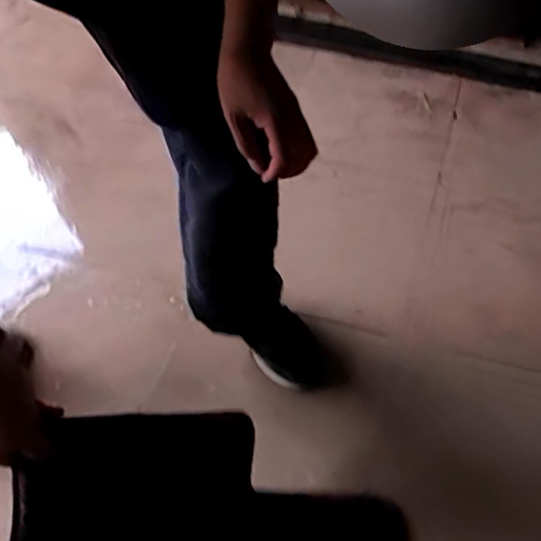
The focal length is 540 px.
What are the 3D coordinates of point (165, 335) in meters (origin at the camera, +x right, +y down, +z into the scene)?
(-0.174, 0.116, 0.997)

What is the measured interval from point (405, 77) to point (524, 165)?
398 mm

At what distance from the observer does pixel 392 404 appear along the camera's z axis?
38.62 inches

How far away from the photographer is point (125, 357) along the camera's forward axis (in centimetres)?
99.3

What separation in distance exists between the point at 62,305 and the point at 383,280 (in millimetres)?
597

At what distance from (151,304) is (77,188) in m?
0.355

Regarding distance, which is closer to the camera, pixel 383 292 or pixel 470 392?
pixel 470 392

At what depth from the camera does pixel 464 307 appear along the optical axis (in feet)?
3.303

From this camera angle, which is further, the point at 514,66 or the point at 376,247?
the point at 514,66

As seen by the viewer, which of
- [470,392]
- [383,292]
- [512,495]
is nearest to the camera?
[512,495]

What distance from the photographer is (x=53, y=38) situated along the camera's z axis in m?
1.425

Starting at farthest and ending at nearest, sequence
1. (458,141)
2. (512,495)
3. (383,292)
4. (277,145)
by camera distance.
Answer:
(458,141) > (383,292) > (512,495) > (277,145)

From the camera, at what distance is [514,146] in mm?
1186

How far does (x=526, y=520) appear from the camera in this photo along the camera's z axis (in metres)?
0.801

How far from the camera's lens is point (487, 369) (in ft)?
3.101

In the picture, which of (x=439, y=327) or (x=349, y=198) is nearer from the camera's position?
(x=439, y=327)

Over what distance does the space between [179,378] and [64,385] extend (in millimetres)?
193

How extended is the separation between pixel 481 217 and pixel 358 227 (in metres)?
0.256

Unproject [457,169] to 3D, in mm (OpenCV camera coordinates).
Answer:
(420, -225, 1169)

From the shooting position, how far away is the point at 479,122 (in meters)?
1.246

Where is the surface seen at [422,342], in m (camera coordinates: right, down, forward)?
(0.296, 0.140, 1.010)

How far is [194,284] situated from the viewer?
0.837 meters

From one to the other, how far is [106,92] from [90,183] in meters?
0.258
